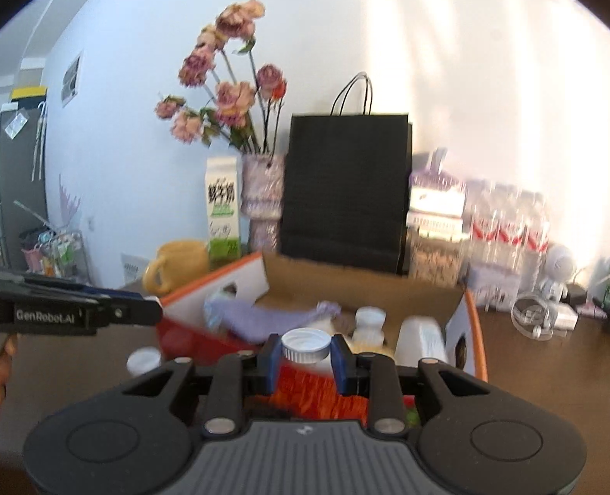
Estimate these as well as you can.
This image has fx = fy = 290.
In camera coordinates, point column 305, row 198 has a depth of 598 mm.
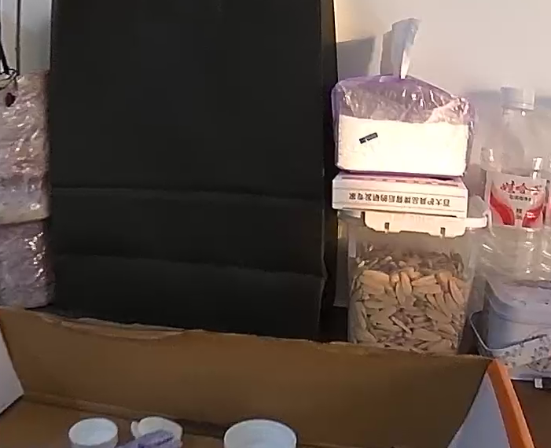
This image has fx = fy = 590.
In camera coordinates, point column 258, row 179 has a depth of 473 mm.
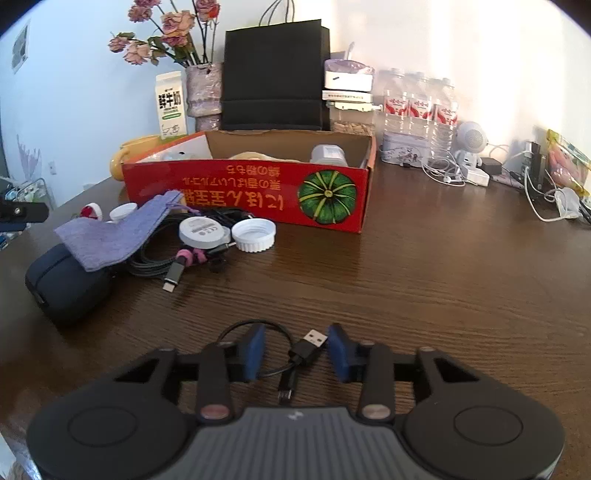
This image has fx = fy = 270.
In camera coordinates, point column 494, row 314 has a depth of 186 mm.
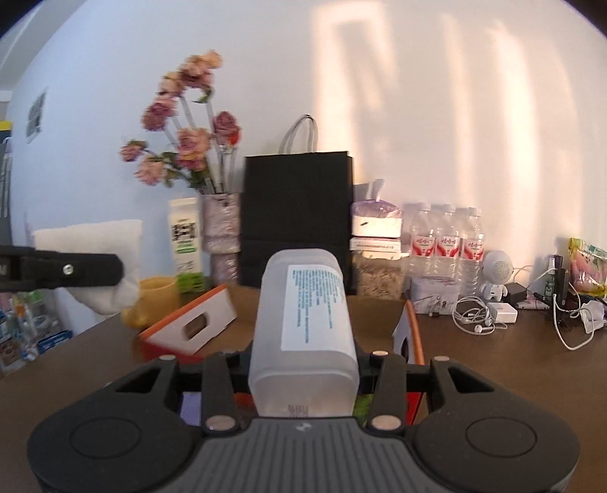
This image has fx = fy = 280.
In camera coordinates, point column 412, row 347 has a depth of 311 mm.
